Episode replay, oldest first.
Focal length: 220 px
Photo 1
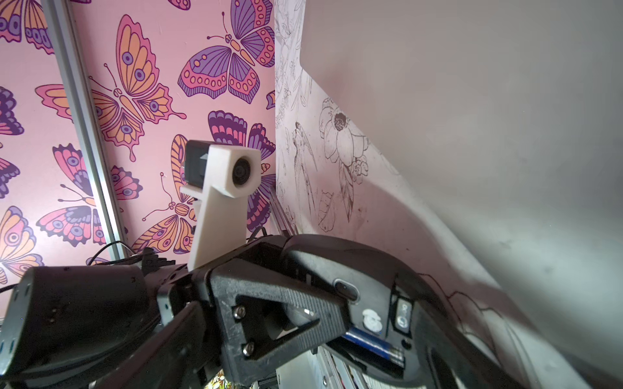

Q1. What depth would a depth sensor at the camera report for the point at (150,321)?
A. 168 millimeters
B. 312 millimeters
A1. A.

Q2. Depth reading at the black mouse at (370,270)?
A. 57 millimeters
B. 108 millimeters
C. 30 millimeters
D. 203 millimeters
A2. B.

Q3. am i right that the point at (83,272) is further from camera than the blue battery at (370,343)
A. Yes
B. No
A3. A.

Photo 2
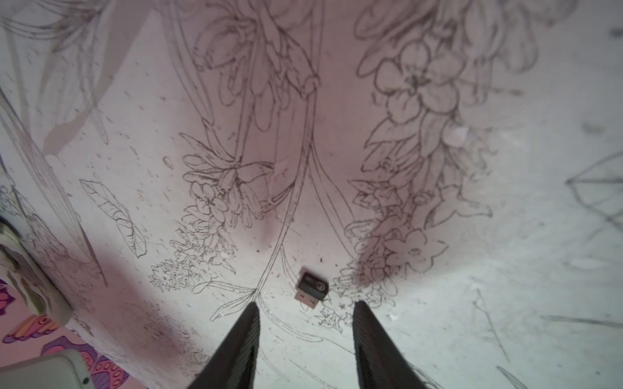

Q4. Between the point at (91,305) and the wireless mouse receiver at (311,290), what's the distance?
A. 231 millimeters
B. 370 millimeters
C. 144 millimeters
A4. B.

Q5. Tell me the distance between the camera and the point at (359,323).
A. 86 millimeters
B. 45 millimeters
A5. A.

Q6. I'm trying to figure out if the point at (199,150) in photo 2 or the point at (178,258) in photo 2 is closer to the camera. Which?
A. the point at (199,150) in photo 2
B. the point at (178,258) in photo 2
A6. A.

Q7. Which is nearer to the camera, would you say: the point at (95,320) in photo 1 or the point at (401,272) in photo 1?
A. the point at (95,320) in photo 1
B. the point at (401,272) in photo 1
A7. B.

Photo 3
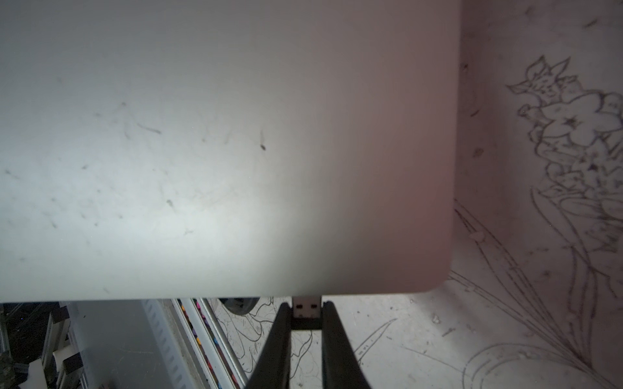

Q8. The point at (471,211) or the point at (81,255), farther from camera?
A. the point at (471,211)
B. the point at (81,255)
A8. A.

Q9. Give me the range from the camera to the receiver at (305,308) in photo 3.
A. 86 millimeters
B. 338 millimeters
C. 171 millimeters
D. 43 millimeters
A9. A.

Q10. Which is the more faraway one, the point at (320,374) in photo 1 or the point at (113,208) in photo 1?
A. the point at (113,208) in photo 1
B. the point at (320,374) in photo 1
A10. A.

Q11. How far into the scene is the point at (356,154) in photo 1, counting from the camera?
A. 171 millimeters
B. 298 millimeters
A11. A.

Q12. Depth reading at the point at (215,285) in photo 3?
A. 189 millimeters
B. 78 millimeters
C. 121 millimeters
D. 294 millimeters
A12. B.

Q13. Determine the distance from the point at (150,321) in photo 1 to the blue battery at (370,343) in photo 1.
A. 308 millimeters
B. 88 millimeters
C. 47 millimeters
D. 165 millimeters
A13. D.

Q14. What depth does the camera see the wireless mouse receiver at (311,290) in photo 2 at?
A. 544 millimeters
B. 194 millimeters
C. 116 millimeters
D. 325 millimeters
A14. C.

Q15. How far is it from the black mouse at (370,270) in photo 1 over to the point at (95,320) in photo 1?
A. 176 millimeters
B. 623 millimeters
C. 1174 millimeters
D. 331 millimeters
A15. A.

